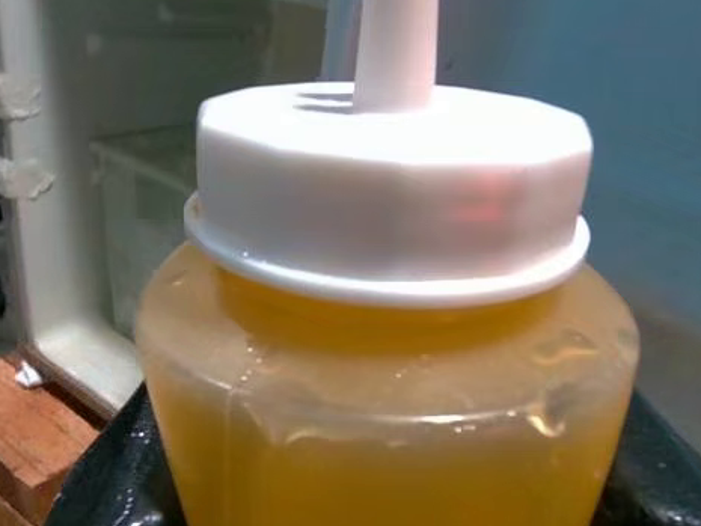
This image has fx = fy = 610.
Which is further off, point column 61, row 192 or point column 594, row 505?
Answer: point column 61, row 192
the depth at point column 0, row 80? [centimetres] Just the number.
Answer: 53.0
Compute the depth of point column 109, row 463 in camera coordinates. [centimetres] Just the number.
Answer: 6.0
Which is the closer of the two, point column 178, row 490 or point column 38, row 499?
Answer: point column 178, row 490
